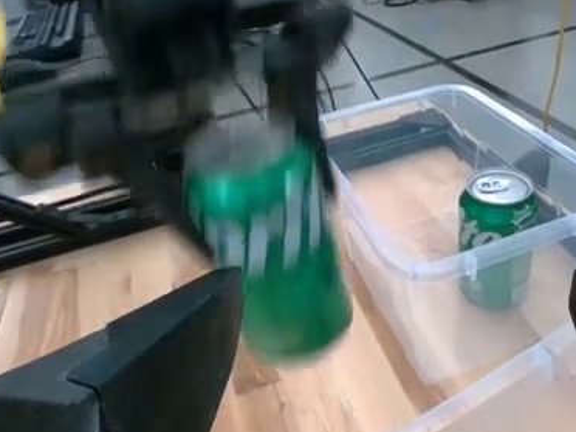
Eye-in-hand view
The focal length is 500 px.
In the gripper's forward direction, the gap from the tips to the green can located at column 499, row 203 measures 0.285 m.
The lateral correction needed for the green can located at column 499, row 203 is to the right.
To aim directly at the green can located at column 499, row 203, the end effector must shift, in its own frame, down.
